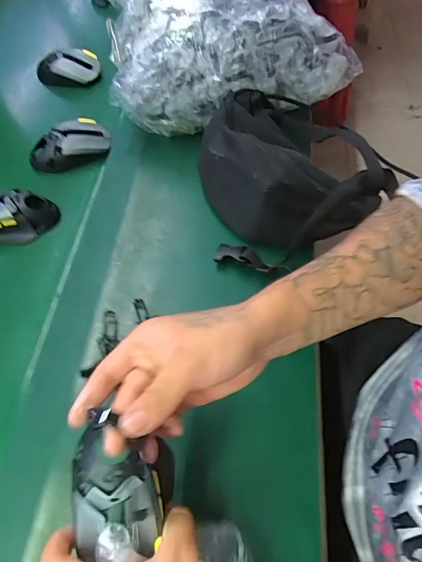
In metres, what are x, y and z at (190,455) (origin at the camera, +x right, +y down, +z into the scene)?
(-0.019, 0.162, 0.373)

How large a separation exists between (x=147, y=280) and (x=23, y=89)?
1.527ft

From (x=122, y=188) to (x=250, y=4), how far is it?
285mm

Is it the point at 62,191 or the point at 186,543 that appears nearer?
the point at 186,543

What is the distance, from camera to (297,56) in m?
0.519

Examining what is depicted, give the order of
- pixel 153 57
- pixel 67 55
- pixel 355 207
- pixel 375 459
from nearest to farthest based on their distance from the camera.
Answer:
pixel 375 459, pixel 355 207, pixel 153 57, pixel 67 55

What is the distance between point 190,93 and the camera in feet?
1.762

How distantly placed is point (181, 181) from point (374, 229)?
0.292 m

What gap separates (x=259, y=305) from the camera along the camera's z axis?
306 millimetres

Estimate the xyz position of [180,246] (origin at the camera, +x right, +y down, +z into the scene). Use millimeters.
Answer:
(-38, -43, 502)

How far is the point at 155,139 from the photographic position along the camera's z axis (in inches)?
23.66

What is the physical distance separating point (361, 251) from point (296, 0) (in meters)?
0.368

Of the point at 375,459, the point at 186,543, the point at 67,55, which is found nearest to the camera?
the point at 186,543

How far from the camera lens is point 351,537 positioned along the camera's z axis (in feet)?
1.323

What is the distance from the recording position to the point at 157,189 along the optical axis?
21.88 inches

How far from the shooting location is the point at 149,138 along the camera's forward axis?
603 millimetres

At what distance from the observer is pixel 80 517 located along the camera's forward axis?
0.910ft

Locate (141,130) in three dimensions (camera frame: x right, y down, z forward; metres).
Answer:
(-0.106, -0.228, 0.606)

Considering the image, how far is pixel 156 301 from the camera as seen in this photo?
459 mm

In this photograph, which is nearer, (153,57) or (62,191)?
(153,57)

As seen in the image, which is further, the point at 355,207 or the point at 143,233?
the point at 143,233

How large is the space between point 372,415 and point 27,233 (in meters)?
0.459
